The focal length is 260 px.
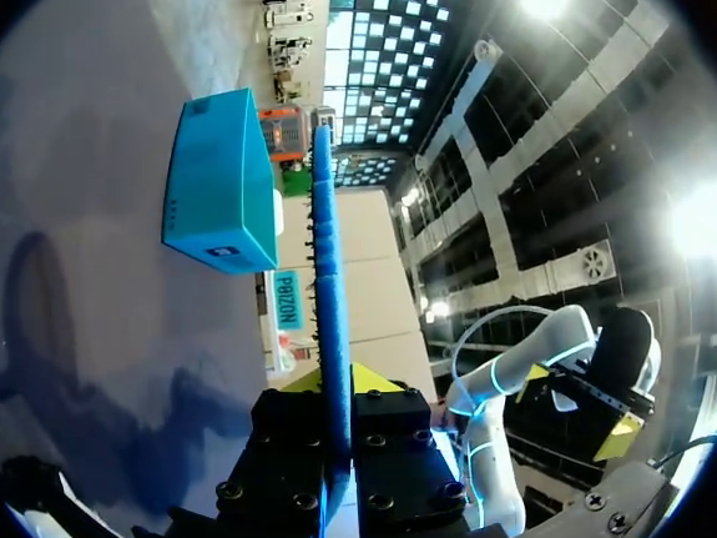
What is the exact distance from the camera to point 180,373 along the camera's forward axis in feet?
1.05

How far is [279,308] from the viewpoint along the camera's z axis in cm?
172.1

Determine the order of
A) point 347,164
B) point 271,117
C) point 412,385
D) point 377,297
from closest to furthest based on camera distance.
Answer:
point 412,385, point 377,297, point 271,117, point 347,164

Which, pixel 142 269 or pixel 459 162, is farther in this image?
pixel 459 162

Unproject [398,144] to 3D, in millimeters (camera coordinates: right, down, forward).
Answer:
(1395, -4202, 8156)

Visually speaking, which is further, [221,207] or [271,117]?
[271,117]

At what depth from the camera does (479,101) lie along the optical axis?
199.56 inches

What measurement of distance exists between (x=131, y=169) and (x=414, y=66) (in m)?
8.09

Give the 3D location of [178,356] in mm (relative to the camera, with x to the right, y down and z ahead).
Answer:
(-281, 141, 329)

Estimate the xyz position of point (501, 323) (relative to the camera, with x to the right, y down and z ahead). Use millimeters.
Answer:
(3290, 1259, 5312)

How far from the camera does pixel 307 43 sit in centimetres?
479.9

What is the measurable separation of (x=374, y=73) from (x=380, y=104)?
1.07 metres

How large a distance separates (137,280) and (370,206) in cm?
270.3

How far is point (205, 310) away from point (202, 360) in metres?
0.11

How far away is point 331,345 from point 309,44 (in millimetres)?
7536

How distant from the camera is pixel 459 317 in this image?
6642mm

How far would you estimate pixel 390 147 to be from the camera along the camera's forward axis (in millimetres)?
8129

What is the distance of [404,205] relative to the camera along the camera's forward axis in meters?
8.27

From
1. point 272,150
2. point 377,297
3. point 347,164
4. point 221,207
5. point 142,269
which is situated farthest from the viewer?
point 347,164

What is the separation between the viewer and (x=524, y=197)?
4.63 metres

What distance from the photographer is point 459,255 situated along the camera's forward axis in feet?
21.73

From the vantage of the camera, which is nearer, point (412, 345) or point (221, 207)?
point (221, 207)

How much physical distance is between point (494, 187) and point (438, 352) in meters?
4.63
